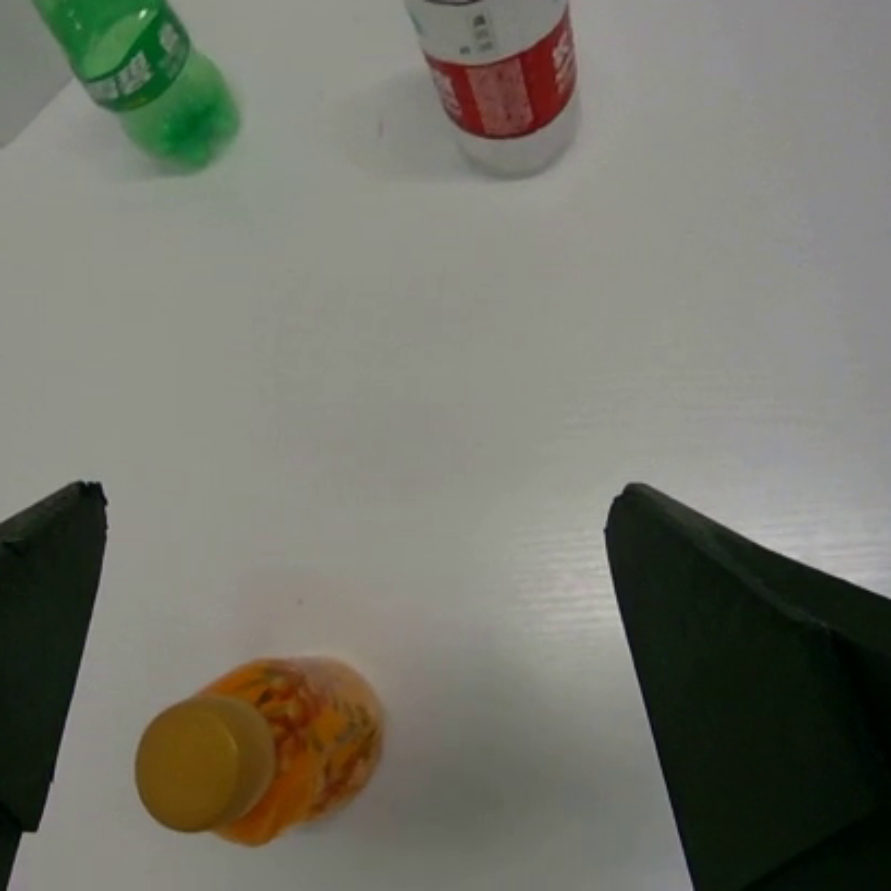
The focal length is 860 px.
Input: Judging by the photo, is the orange bottle @ (275, 743) more to the left or more to the right than the green bottle @ (105, 9)?
Output: right
Input: To reach the green bottle @ (105, 9) in this image, which way should the orange bottle @ (275, 743) go vertically?
Output: up
